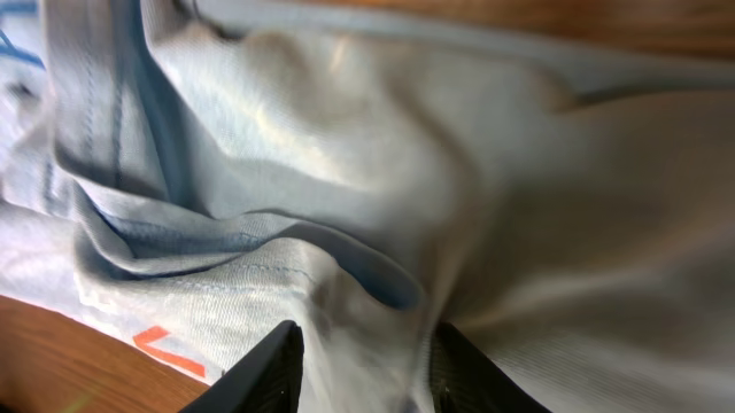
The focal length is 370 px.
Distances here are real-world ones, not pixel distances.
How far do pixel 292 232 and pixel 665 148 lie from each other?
117mm

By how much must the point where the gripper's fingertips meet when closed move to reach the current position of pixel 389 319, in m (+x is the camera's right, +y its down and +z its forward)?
(0.009, 0.005, 0.036)

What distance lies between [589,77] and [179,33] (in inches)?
5.09

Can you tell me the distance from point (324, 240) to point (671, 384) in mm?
116

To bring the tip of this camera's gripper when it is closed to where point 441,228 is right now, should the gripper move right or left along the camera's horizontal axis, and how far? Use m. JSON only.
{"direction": "right", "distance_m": 0.025}

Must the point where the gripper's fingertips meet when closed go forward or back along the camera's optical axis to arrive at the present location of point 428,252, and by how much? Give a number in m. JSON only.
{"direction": "forward", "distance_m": 0.029}

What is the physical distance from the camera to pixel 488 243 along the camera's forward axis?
0.112 m

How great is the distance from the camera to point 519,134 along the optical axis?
0.343 feet

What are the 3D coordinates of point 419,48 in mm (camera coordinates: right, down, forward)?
(16, -45, 107)

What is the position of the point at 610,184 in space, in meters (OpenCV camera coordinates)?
(0.066, -0.006, 0.099)

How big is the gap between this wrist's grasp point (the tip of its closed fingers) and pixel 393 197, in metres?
0.049

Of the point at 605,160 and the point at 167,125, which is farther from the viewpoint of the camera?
the point at 167,125

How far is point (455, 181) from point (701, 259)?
6.5 cm

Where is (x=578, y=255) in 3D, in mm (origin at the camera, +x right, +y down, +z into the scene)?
(61, 14, 105)

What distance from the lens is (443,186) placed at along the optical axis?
0.384 feet

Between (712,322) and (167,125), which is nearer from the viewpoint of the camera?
(712,322)

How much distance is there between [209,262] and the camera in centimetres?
15.0

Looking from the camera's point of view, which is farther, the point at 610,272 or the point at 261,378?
the point at 610,272

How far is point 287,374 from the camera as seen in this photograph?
8.2 centimetres

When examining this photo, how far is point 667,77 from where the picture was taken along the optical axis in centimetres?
8.6

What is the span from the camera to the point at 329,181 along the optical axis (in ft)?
0.434

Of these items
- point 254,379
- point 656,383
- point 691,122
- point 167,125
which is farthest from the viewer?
point 167,125

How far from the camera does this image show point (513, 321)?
0.116 meters

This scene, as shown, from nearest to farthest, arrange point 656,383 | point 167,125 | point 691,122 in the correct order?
point 691,122
point 656,383
point 167,125

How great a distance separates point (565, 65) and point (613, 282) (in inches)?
2.42

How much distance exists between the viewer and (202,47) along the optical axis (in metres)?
0.125

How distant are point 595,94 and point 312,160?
86 millimetres
